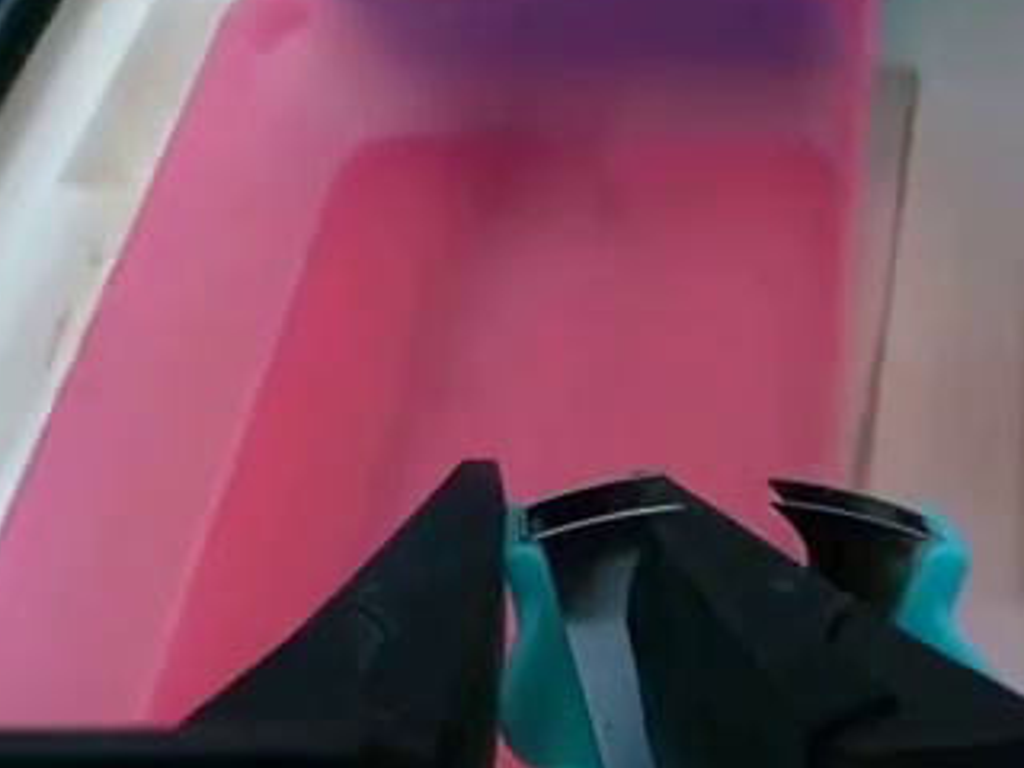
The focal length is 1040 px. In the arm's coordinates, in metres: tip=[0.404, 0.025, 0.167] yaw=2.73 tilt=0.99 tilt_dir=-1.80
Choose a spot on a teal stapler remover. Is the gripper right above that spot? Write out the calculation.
Teal stapler remover: at (596, 660)
Spot straight below the gripper: (565, 514)
Gap right in the image ≈ 0.003 m
Gap up in the image ≈ -0.016 m
Image right, in the arm's axes = (cos(yaw), sin(yaw)) = (cos(2.73), sin(2.73)) = (-0.916, 0.400)
Image up, in the arm's axes = (-sin(yaw), cos(yaw)) = (-0.400, -0.916)
Move = gap right × image right + gap up × image up = 0.003 × (-0.916, 0.400) + (-0.016) × (-0.400, -0.916) = (0.004, 0.016) m
Target = tip + move = (0.404, 0.025) + (0.004, 0.016) = (0.408, 0.041) m
Length of the move = √(0.004² + 0.016²) = 0.016 m
Lined up (within 0.02 m)? 0.016 < 0.02, so yes
